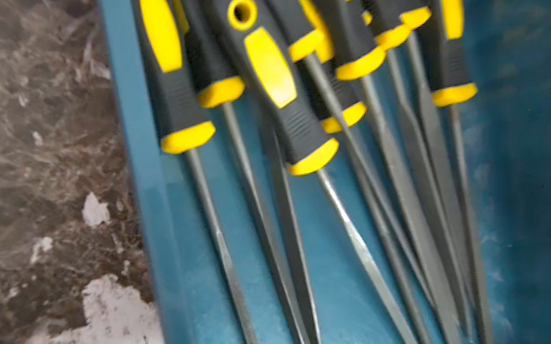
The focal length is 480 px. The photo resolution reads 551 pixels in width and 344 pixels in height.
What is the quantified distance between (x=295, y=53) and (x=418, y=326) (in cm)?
11.2

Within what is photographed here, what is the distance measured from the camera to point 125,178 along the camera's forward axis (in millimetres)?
152

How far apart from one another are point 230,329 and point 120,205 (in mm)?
54

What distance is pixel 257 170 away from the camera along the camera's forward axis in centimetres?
16.9

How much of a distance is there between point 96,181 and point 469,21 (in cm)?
16.0

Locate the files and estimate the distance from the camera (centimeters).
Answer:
(270, 70), 14.5 centimeters

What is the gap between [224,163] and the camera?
6.44 inches

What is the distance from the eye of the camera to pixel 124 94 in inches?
3.52

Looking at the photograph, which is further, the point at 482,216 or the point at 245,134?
the point at 482,216

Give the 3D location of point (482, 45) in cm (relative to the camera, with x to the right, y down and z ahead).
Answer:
(8.1, -4.7, 20.6)

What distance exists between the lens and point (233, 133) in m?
0.163

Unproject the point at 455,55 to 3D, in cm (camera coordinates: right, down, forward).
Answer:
(6.8, -4.1, 19.7)

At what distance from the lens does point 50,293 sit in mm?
138

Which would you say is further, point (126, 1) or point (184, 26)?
point (184, 26)

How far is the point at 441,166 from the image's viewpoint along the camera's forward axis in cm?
20.2

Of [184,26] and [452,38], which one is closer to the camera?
[184,26]

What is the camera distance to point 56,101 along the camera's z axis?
145 mm

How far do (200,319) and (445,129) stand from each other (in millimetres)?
123
